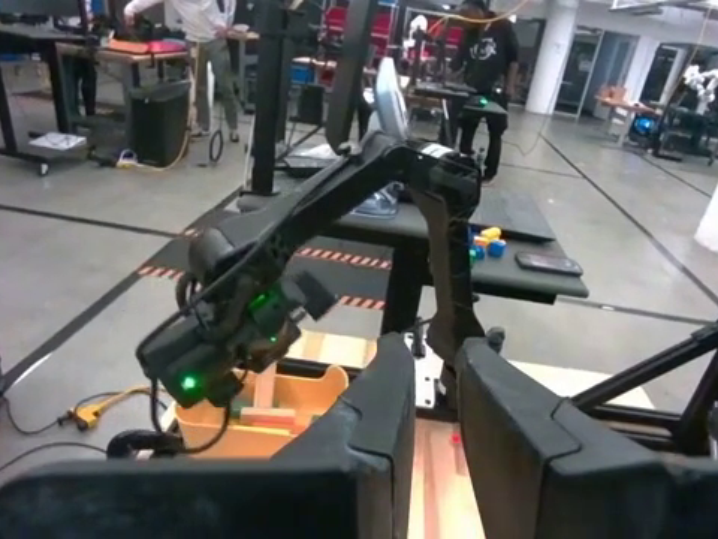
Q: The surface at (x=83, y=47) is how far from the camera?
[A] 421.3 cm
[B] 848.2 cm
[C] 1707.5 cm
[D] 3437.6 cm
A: A
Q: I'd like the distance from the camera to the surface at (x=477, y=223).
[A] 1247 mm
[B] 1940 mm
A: A
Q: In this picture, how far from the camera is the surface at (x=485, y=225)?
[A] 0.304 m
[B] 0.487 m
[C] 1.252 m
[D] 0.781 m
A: C
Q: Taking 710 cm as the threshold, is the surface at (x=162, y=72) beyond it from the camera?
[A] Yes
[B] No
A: B
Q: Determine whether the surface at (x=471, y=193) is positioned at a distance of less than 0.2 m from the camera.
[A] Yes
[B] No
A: B
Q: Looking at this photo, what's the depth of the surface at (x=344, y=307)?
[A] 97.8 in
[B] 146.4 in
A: A
